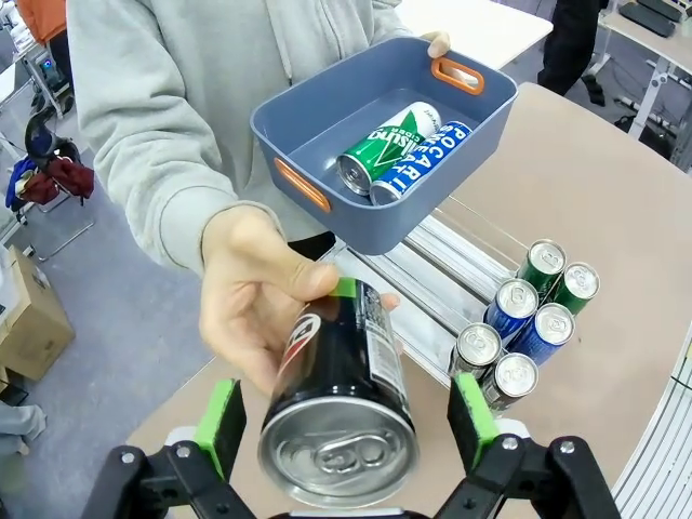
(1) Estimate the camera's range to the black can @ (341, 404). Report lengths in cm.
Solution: 10.2 centimetres
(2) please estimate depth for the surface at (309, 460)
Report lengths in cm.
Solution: 10.8 centimetres
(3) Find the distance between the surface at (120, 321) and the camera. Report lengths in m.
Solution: 1.668 metres
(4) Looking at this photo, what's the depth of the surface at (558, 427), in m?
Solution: 0.466 metres
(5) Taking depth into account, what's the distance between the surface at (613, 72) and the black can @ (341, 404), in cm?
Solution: 346.0 centimetres
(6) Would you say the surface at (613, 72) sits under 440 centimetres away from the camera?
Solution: yes
